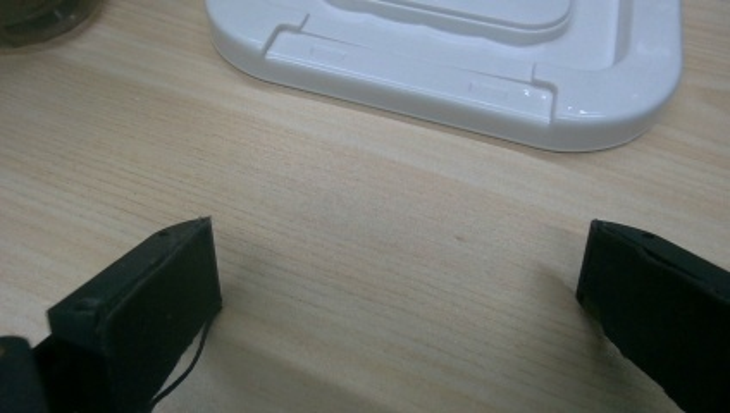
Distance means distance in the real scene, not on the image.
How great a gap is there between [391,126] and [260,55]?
49 mm

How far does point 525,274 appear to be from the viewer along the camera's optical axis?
99 millimetres

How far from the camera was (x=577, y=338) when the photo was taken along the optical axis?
9.2 cm

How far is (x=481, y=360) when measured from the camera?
0.293 feet

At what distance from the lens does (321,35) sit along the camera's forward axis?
128 mm

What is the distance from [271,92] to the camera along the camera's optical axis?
129 mm

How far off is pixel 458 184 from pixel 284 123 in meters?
0.059

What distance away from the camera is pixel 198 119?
12.3 cm

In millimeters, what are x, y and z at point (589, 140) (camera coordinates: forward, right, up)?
(113, 68, 20)

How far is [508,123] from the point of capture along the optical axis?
11.3 centimetres

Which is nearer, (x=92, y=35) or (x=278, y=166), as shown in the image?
(x=278, y=166)

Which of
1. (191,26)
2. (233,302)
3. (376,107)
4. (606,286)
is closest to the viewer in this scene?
(606,286)

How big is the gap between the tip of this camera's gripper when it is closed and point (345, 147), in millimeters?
30

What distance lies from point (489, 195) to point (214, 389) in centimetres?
8.8

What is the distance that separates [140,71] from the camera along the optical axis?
0.134m

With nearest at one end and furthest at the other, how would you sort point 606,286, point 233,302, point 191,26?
point 606,286, point 233,302, point 191,26

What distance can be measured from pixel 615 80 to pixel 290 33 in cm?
10.6

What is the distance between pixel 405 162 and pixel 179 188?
0.224ft

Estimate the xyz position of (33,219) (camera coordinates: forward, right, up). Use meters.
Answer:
(0.107, -0.095, -0.004)

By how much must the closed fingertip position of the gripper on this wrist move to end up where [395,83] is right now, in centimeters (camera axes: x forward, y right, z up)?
(0.5, 0.1, 4.5)

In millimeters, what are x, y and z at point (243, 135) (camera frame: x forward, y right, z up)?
(120, -39, 23)

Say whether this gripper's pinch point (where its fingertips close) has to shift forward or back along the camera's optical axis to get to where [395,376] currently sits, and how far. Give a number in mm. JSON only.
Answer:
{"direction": "back", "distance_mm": 25}

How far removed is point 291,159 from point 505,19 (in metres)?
0.088

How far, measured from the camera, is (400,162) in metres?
0.115

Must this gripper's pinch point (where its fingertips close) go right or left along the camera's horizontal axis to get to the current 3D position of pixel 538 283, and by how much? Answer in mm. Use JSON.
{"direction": "right", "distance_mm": 37}

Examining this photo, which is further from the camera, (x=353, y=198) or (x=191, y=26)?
(x=191, y=26)

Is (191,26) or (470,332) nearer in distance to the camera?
(470,332)
